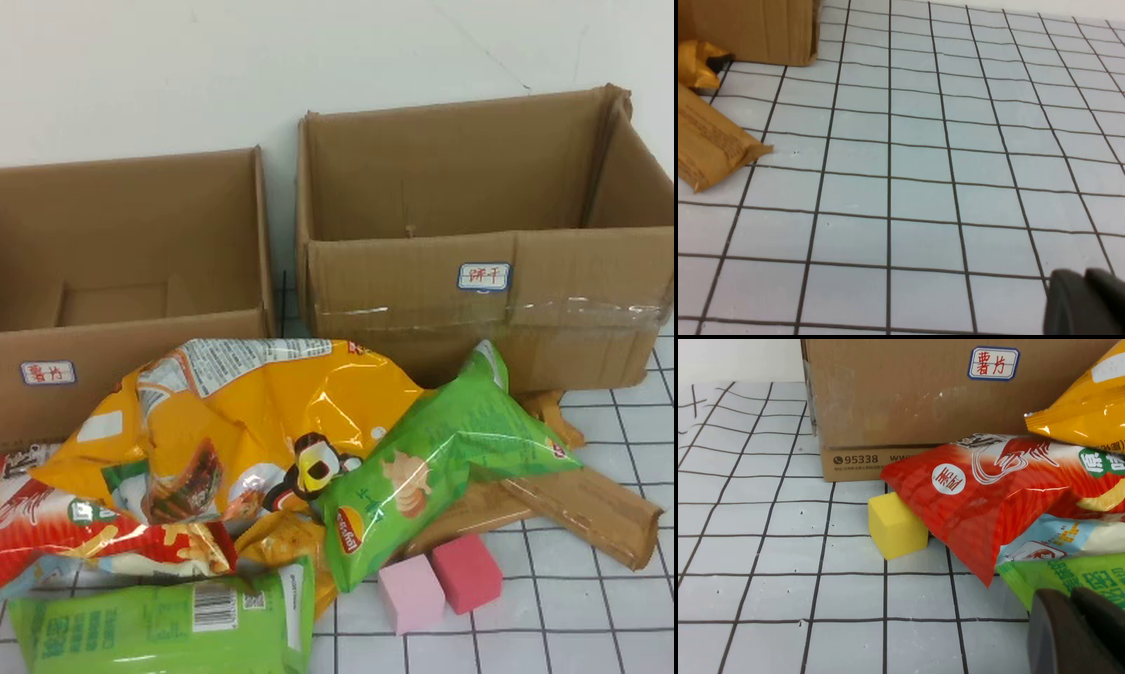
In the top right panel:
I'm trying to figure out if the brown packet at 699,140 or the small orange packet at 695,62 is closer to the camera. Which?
the brown packet

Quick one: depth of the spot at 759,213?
about 11.7 in

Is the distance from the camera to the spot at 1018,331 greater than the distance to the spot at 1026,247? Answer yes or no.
no

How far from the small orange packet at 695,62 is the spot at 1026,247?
about 11.2 in

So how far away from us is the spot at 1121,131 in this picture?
about 17.2 in

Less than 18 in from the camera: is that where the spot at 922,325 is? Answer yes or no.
yes

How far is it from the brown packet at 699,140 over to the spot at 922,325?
about 7.5 in

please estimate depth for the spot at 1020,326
about 10.5 in

